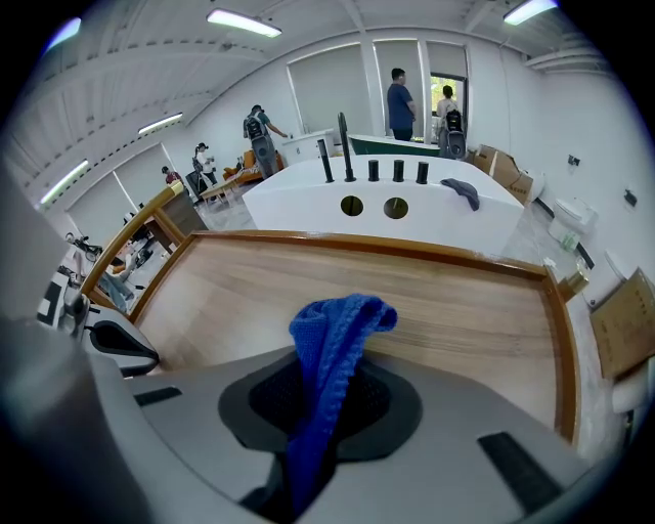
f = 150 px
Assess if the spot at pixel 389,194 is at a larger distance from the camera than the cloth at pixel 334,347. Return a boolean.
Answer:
True
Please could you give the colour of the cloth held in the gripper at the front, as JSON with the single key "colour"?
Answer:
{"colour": "blue"}
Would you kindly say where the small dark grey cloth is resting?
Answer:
It is resting on the rim of the white bathtub-like fixture, to the right of the black fittings.
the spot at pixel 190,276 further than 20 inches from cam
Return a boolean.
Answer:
False
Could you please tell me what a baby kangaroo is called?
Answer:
A joey
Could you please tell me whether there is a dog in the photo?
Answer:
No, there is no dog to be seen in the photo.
